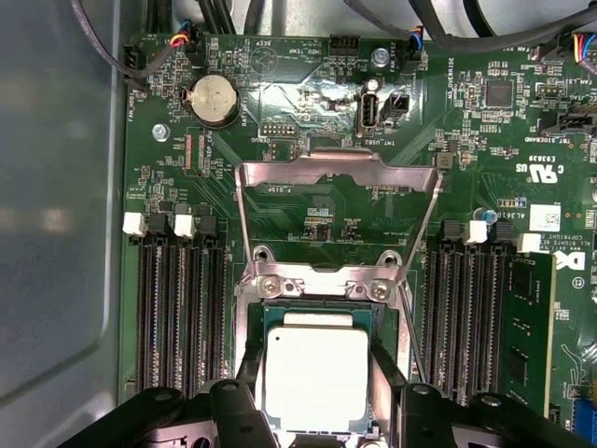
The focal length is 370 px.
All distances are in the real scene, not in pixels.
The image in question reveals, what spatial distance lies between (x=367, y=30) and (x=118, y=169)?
0.130 meters

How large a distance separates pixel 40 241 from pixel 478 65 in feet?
0.602

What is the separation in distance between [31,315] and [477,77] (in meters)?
0.192

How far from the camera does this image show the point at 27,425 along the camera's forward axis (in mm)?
115

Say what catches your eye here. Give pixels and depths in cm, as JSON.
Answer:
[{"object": "cpu", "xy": [318, 379], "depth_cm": 15.8}, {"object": "memory module", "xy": [527, 317], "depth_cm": 14.0}, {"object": "open motherboard socket", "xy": [318, 286], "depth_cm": 15.7}]

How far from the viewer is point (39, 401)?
0.394 ft

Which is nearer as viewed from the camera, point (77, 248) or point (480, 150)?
point (77, 248)

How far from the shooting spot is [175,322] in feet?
0.535

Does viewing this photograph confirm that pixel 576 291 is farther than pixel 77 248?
Yes

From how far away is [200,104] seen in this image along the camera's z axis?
0.516 ft

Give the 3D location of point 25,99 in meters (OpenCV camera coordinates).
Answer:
(-0.081, -0.039, 0.109)

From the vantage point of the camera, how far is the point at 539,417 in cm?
8.8

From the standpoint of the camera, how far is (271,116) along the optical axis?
16.2cm

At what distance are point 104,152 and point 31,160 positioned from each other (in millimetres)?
42

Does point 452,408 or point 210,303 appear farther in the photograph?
point 210,303

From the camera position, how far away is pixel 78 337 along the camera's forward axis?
140mm

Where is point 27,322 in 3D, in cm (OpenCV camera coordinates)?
(-8.3, 2.8, 11.3)

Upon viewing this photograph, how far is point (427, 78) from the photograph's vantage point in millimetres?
160
